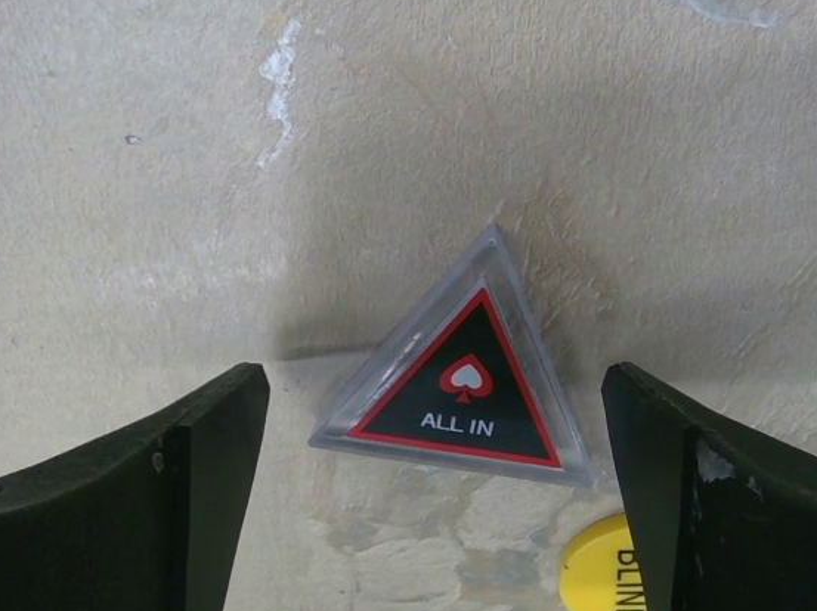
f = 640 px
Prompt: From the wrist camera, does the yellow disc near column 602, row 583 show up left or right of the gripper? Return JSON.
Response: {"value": "right"}

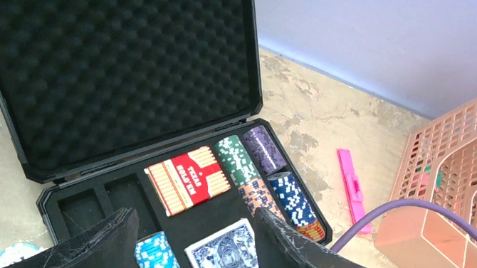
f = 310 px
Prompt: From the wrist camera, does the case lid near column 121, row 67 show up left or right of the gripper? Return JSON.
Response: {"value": "left"}

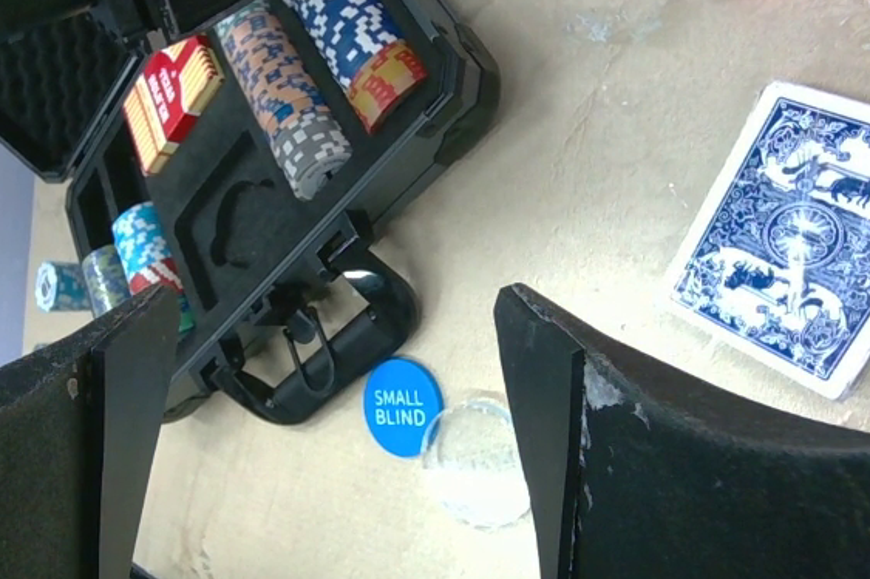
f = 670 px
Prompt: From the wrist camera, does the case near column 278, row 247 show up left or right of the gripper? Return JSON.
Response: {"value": "left"}

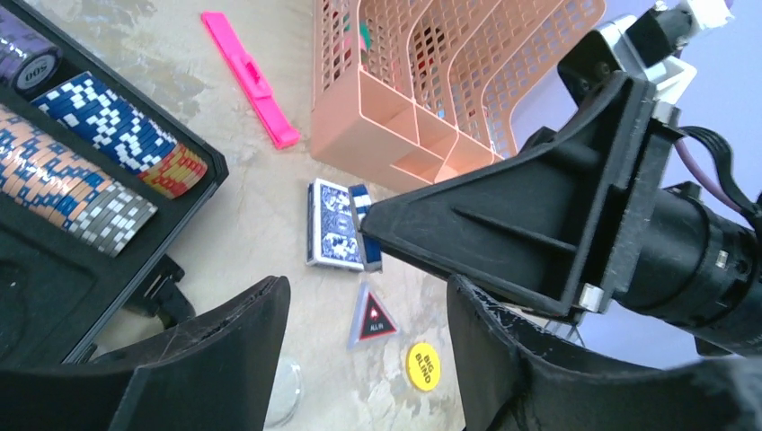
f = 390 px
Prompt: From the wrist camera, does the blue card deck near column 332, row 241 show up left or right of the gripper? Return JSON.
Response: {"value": "left"}

